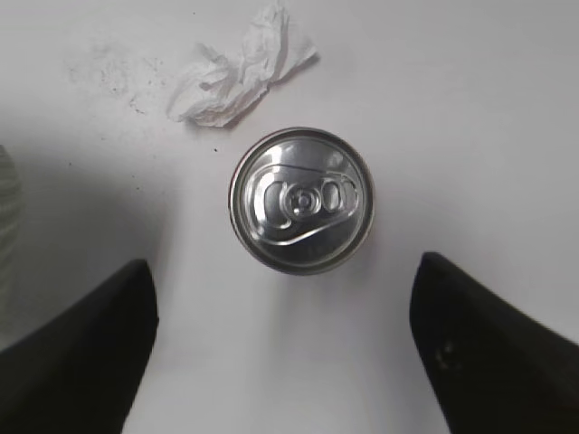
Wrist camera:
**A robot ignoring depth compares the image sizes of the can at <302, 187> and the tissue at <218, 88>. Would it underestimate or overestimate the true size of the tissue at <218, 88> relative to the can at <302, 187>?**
underestimate

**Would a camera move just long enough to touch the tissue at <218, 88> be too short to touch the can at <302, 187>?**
no

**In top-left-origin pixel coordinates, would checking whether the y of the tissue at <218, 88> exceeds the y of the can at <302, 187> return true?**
no

